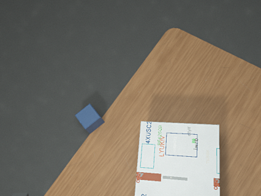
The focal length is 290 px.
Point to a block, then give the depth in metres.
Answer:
(89,118), 0.445 metres

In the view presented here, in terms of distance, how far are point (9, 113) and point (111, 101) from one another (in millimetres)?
179

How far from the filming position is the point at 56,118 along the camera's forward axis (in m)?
0.488

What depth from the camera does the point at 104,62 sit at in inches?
20.14

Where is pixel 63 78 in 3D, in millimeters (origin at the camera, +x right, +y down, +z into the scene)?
(-116, -35, 513)

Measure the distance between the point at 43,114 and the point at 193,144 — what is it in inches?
10.05

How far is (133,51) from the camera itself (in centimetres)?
51.0

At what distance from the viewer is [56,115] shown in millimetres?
489

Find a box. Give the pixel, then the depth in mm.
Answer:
[177,187], 366 mm

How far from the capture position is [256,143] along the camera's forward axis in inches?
16.65

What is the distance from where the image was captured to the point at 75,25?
0.550m

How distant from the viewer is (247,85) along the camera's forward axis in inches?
17.94

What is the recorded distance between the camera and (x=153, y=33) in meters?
0.516

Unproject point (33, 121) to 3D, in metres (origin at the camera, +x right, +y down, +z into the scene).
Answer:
(-0.164, 0.040, 0.492)
